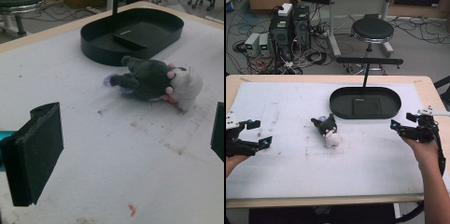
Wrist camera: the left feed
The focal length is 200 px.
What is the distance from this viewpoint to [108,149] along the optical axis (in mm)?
243

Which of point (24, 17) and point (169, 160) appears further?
point (24, 17)

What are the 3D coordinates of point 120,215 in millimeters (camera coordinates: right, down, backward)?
(8, 97, -190)

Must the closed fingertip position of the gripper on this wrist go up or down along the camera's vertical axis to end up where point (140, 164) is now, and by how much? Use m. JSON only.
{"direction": "down", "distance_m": 0.053}

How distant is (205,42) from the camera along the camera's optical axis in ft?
1.626

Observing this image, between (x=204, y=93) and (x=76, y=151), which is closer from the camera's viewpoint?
(x=76, y=151)

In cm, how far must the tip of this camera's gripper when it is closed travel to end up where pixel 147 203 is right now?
12.1

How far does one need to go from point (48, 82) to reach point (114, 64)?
12.4cm

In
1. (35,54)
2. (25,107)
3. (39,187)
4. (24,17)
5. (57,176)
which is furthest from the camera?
(24,17)

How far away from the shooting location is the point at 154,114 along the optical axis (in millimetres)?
293

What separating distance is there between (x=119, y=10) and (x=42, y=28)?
162.9 centimetres

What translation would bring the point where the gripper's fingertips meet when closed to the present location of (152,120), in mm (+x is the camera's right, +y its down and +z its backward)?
(43, 5, -170)

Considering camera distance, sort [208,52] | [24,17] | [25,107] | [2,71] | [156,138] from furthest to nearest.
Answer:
[24,17] > [208,52] > [2,71] > [25,107] > [156,138]

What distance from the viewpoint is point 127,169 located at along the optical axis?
0.740ft

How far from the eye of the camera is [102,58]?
37.7 centimetres

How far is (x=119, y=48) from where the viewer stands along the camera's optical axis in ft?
1.427

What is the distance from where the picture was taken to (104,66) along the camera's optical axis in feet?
1.243

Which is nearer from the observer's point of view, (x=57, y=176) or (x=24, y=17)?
(x=57, y=176)

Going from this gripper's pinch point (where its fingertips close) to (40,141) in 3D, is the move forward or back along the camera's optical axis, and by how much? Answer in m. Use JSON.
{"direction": "back", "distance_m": 0.033}

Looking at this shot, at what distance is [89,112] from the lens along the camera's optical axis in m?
0.288

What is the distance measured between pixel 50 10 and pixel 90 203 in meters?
2.627

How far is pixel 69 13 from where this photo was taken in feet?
7.767

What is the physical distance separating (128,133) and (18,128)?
5.51 inches

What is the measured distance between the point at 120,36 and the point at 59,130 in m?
0.395

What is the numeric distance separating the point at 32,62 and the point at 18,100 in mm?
106

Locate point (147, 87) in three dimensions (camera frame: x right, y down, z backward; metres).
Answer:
(0.052, -0.035, -0.289)

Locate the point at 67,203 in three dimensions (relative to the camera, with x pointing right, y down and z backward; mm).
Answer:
(-42, 87, -196)
